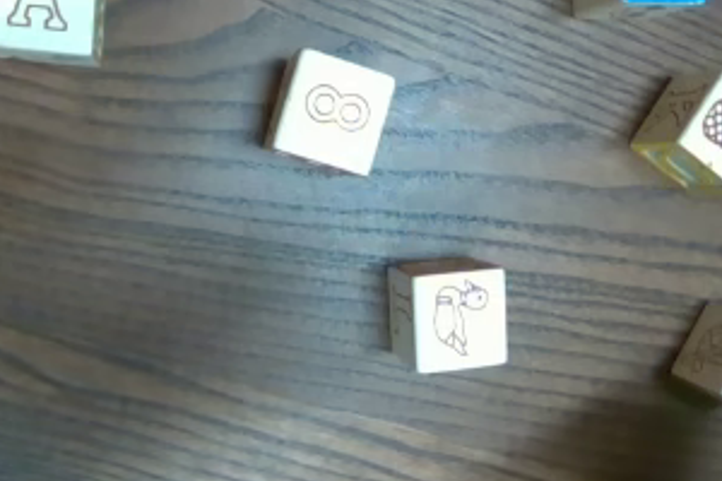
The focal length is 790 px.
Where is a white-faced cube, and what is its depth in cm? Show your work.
Position in the image: (333, 102)
Edges: (281, 96), (384, 128)
Size in pixels = sqrt((384 - 281)^2 + (128 - 96)^2) = 108 px
Actual size ≈ 3.1 cm
Depth = focal length * actual size / size in pixels = 790 * 3.1 / 108 = 22.7 cm
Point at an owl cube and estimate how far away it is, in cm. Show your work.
Position in the image: (451, 289)
Edges: (390, 319), (503, 312)
Size in pixels = sqrt((503 - 390)^2 + (319 - 312)^2) = 113 px
Actual size ≈ 3.6 cm
Depth = focal length * actual size / size in pixels = 790 * 3.6 / 113 = 25.2 cm
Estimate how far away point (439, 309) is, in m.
0.238
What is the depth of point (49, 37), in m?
0.211
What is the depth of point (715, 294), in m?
0.290
